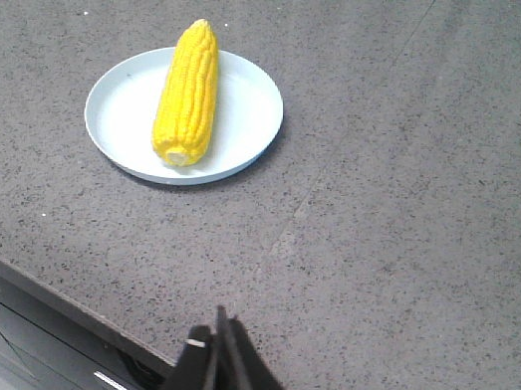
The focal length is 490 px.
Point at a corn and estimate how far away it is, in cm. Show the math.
Location: (183, 124)
Opposite edges: (165, 87), (215, 97)
Span in the image = sqrt((215 - 165)^2 + (97 - 87)^2) = 51 px
Real span: about 4.6 cm
Depth = focal length * real span / span in the image = 490 * 4.6 / 51 = 44.2 cm
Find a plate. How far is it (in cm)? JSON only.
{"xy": [121, 104], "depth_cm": 48.0}
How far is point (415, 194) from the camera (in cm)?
41.9
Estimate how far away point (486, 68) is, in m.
0.53
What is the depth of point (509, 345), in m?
0.34
